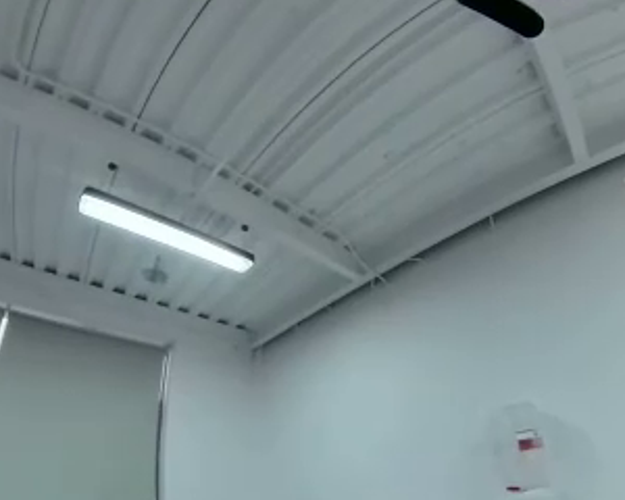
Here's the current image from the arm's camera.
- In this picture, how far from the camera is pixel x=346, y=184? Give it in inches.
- Looks like 88.0 in.
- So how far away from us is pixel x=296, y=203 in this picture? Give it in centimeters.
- 237.7 cm, roughly.
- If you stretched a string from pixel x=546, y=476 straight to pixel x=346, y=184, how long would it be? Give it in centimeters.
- Roughly 213.9 cm.
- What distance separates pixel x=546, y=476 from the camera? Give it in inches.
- Pixel x=546, y=476 sits about 37.2 in away.
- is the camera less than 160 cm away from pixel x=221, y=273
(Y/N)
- N
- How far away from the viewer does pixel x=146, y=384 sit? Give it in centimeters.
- Around 304.6 cm.
